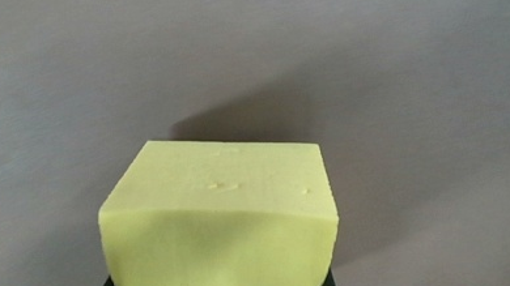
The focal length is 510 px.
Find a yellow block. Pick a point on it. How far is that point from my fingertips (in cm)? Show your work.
Where the fingertips would meet: pixel (221, 281), depth ≈ 16.4 cm
Yellow block: pixel (219, 231), depth ≈ 12.8 cm
Forward = object depth - fingertip depth = 12.8 - 16.4 = -3.6 cm
Right of the fingertips ≈ 0.2 cm
Down from the fingertips ≈ -2.6 cm
Straight-line distance = sqrt(forward^2 + right^2 + down^2) = sqrt((-3.6)^2 + 0.2^2 + (-2.6)^2) = 4.4 cm
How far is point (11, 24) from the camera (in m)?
0.189
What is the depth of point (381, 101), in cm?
18.9
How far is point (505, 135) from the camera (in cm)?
19.0
